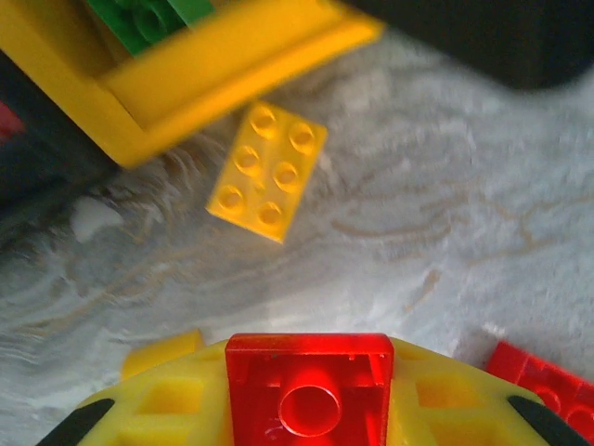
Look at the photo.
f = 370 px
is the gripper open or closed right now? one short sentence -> It's closed on a red brick.
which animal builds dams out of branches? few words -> the beaver
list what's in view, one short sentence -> I see yellow gripper fingers, red, yellow and green toy bricks, a yellow box-like frame, some dark objects and a grey marbled surface.
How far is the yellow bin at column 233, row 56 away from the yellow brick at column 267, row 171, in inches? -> Around 1.7 inches.
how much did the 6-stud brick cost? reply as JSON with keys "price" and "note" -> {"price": null, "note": "can't tell the price from a photo"}
